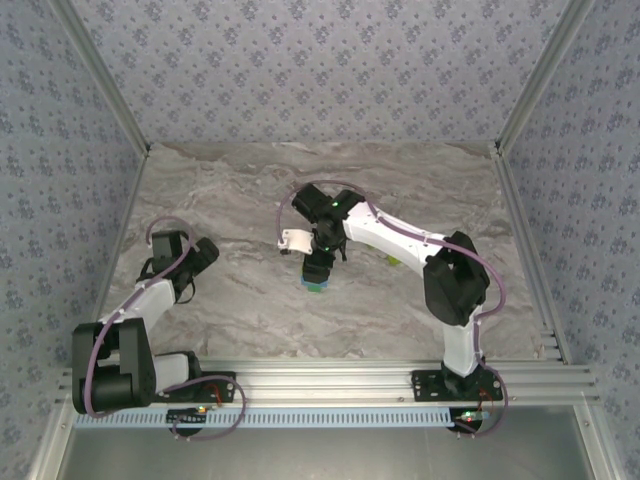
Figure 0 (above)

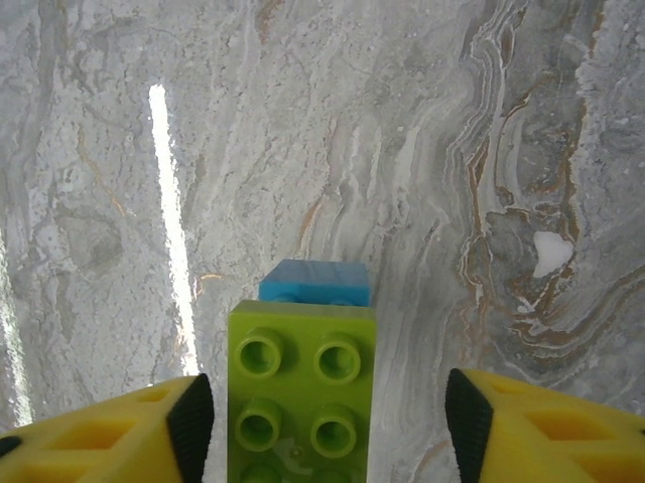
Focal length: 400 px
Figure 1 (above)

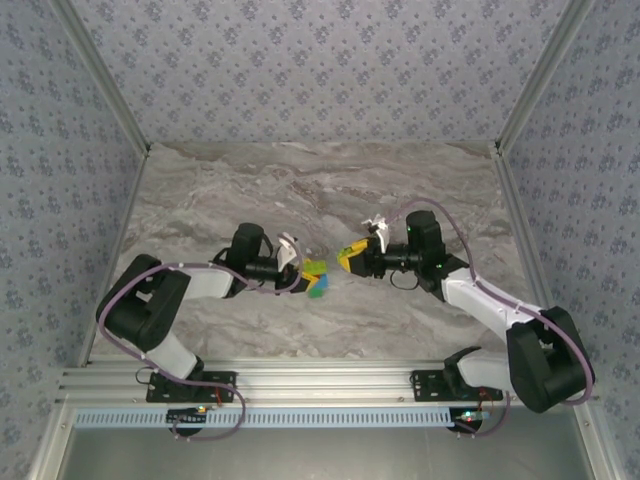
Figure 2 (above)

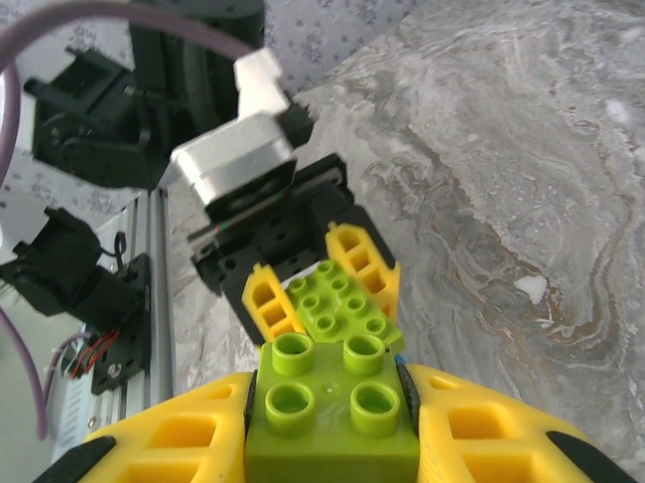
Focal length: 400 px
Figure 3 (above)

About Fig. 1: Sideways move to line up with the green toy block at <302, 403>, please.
Left by 0.6 cm.
